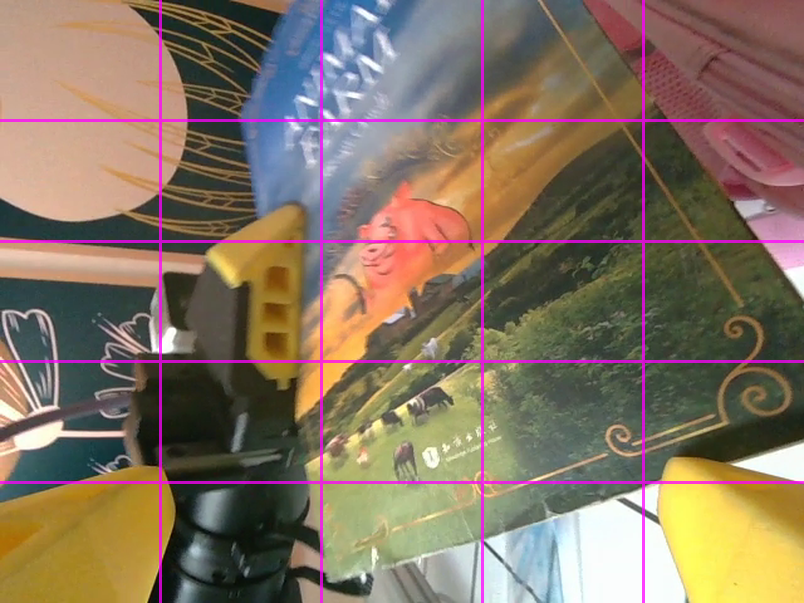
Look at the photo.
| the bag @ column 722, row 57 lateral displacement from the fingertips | right 0.103 meters |
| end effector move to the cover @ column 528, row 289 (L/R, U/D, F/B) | right 0.027 meters, up 0.025 meters and forward 0.036 meters |
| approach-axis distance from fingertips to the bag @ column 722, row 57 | 0.114 meters |
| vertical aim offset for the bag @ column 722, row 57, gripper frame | up 0.074 meters |
